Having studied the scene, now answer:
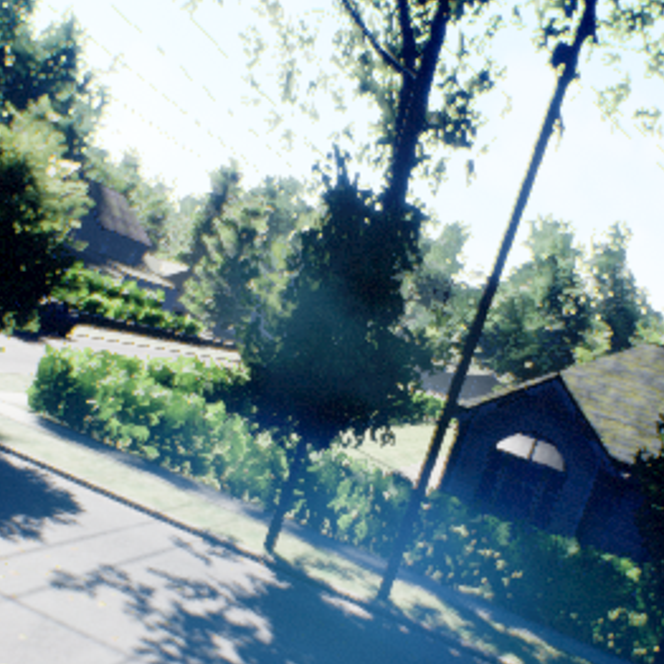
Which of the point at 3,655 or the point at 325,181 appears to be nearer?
the point at 3,655

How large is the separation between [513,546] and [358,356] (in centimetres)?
542

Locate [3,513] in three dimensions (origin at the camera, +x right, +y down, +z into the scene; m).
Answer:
(-5.18, 2.92, 12.62)

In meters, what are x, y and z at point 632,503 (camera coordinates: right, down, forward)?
(9.53, 5.53, 25.18)

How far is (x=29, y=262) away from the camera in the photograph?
55.1 feet

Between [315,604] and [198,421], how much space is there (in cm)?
660

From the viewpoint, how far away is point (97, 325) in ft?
163

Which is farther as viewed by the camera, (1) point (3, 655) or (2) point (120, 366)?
(2) point (120, 366)

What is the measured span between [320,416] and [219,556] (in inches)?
123

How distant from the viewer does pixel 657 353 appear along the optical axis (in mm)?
29801

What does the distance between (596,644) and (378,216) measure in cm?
958

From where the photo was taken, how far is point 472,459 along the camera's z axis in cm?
2565

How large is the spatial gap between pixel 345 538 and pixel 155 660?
906 centimetres

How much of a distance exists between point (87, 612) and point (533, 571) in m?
9.48

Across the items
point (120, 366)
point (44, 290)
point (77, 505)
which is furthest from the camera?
point (120, 366)

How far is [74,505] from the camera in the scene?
14.2 metres

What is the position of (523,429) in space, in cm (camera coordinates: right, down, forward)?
(604, 319, 2531)

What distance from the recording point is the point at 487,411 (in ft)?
84.3

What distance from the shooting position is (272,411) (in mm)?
14550

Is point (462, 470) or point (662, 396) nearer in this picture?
point (462, 470)

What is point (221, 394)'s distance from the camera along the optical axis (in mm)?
29827

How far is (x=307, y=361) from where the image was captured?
14.3 m

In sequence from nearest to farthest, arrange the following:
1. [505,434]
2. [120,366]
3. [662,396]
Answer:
1. [120,366]
2. [505,434]
3. [662,396]
